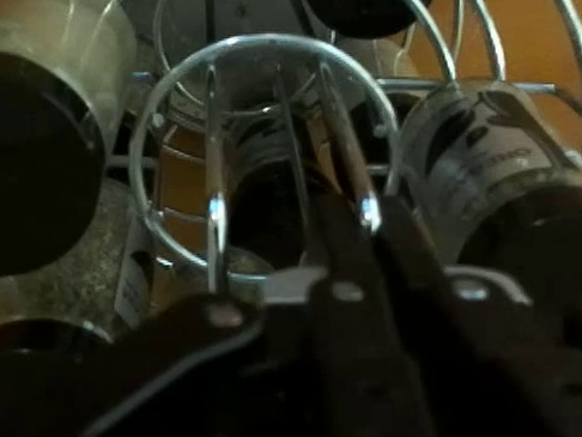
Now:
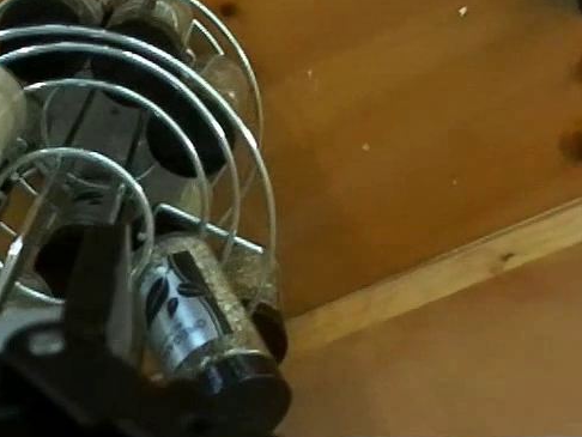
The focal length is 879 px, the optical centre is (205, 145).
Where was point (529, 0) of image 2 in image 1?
out of view
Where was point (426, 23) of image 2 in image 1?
out of view
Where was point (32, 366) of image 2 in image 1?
on the gripper
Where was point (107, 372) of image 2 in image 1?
on the gripper
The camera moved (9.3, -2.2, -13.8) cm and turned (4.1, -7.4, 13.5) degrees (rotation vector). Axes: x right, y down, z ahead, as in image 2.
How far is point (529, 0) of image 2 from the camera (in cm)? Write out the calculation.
Same point in image 1: out of view, so can't triangulate
Estimated depth ~ 49.4 cm
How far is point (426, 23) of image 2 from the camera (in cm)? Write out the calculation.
Same point in image 1: out of view, so can't triangulate
Estimated depth ~ 50.0 cm
